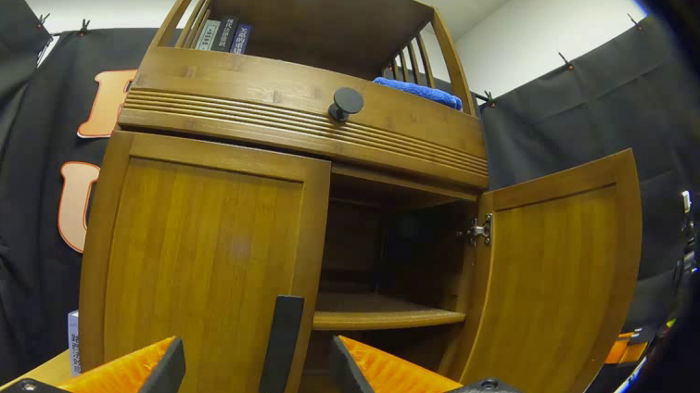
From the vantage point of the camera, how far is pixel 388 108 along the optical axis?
430 millimetres

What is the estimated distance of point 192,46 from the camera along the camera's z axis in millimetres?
506

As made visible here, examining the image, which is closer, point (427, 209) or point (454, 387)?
point (454, 387)

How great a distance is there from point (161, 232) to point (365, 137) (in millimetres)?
293

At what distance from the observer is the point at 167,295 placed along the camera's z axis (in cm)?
26.7

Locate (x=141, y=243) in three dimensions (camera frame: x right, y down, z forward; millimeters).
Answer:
(-225, 61, 264)

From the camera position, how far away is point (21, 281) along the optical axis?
0.470 m

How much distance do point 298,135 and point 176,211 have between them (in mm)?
181

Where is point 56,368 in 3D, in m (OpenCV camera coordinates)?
(-0.672, 0.521, 0.333)

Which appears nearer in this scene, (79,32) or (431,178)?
(431,178)

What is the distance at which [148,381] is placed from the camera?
0.242 ft

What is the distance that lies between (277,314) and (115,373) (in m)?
0.235

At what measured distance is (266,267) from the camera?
0.322m

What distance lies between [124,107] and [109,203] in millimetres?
145

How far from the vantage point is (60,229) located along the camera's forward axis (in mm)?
589

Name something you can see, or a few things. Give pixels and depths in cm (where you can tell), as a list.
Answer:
- black vertical handle (282, 344): 29.0 cm
- black knob (345, 103): 35.7 cm
- wooden shoe cabinet (309, 126): 36.9 cm
- blue cloth (418, 90): 49.4 cm
- white box (73, 339)
- inner shelf (388, 311)

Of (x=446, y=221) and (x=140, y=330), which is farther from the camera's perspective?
(x=446, y=221)

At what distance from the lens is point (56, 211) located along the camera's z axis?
587 mm
